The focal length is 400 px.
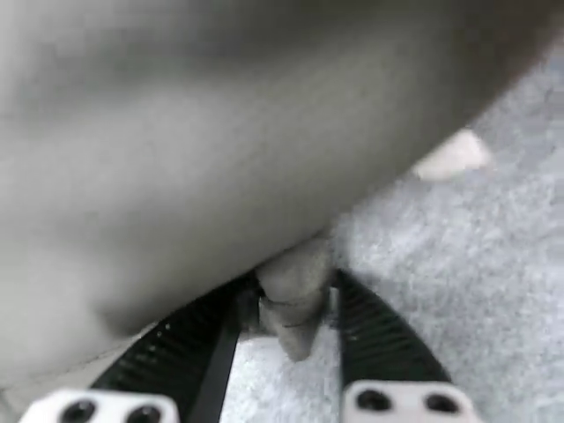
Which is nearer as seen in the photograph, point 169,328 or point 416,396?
point 416,396

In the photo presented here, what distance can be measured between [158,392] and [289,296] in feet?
0.148

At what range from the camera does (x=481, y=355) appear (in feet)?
0.408

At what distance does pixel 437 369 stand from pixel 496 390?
6.1cm

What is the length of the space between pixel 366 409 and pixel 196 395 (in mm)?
33

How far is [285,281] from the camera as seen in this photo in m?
0.113

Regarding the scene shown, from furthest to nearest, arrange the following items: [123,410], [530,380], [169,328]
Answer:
[530,380]
[169,328]
[123,410]

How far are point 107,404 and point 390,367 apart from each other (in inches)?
2.21

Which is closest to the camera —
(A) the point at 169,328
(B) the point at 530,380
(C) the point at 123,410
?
(C) the point at 123,410

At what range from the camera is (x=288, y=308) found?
0.114m

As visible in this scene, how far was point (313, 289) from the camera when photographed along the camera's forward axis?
0.114m

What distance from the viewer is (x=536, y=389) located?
12.9 centimetres

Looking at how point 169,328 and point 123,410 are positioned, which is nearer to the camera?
point 123,410

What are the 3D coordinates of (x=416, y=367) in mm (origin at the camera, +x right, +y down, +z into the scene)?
(30, 33, 85)

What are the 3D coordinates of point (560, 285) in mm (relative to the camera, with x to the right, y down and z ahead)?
(86, 23, 120)

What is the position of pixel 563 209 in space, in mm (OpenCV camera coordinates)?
(84, 0, 116)

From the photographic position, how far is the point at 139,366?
8.6 centimetres

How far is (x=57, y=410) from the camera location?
0.073 m

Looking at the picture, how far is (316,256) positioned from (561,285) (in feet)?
0.244

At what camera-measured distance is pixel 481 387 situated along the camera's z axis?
127 mm

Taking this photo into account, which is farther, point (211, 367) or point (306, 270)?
point (306, 270)

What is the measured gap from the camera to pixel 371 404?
0.248 feet
